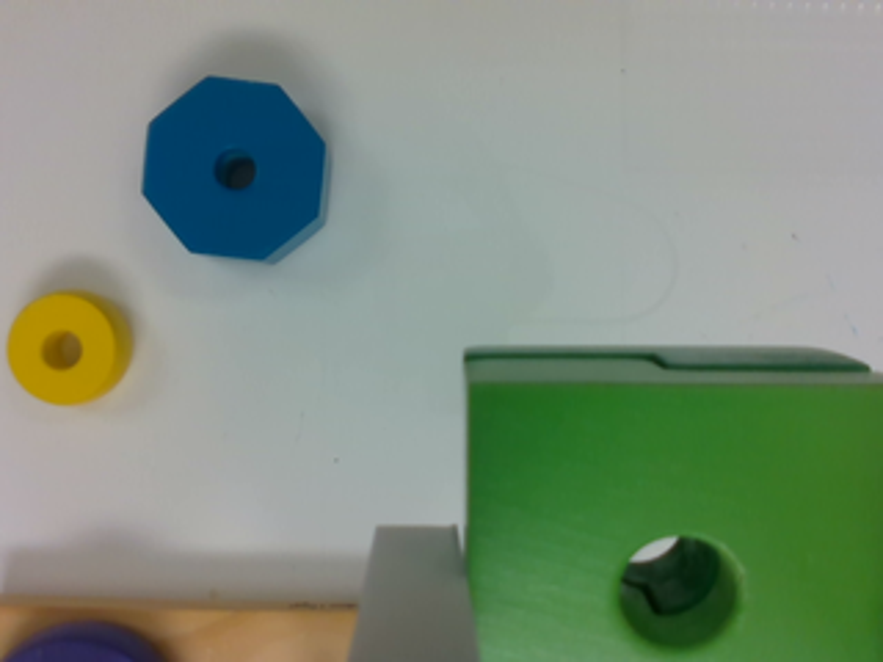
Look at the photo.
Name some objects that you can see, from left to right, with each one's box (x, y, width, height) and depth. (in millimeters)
- wooden board: [0, 601, 356, 61]; 347 mm
- yellow ring: [8, 292, 124, 113]; 361 mm
- blue octagonal block: [143, 77, 185, 185]; 359 mm

